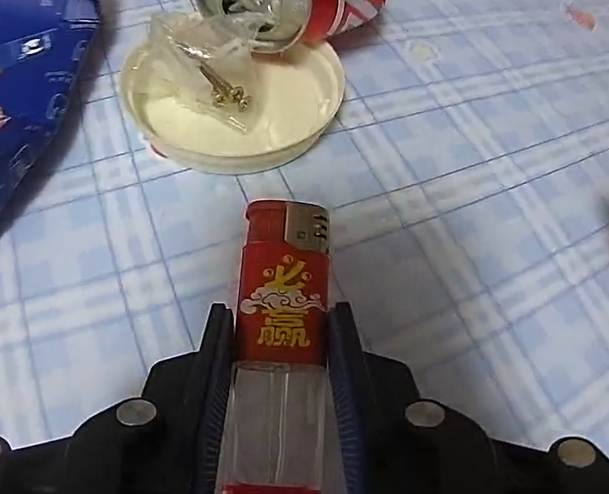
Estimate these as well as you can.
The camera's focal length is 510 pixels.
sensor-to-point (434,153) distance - 20.8 cm.
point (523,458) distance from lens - 7.6 cm.
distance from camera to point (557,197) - 20.5 cm.
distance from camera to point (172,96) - 19.5 cm.
